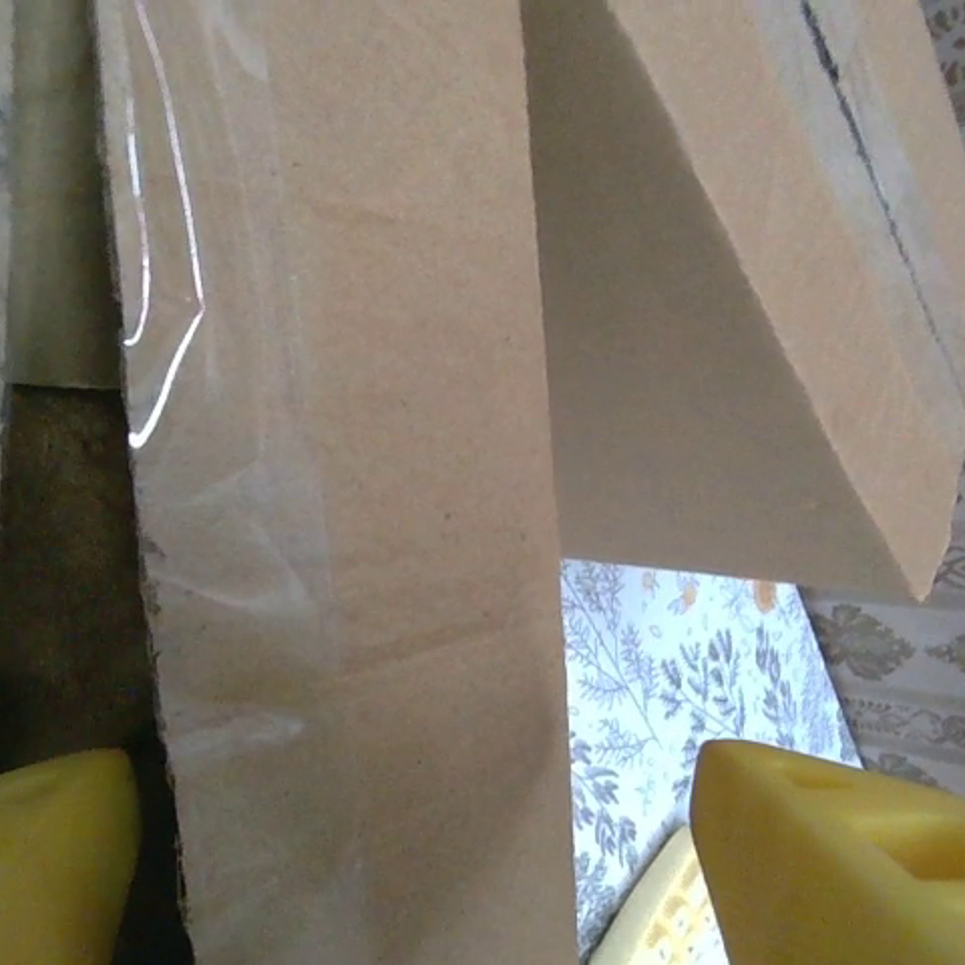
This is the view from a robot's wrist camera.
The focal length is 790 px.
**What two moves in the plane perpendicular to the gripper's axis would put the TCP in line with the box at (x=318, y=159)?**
1.1 centimeters to the left, then 6.7 centimeters up.

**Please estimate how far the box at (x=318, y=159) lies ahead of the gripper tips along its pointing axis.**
Approx. 2.9 centimeters.

